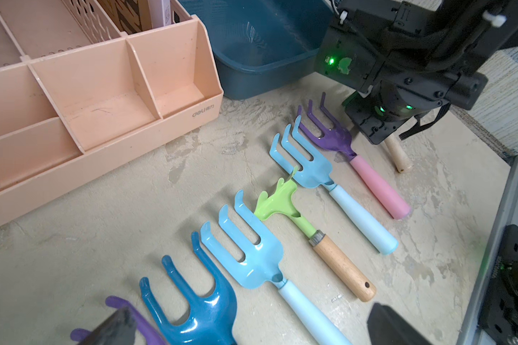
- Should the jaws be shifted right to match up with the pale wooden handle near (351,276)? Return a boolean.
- True
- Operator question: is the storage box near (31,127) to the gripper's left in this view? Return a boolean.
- True
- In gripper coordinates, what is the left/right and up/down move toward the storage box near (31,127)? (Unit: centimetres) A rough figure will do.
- 18 centimetres left; 4 centimetres up
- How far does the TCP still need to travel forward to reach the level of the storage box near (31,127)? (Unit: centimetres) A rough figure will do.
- 13 centimetres
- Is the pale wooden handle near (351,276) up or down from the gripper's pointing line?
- Down
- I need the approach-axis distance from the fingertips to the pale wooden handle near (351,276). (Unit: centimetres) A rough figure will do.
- 13 centimetres
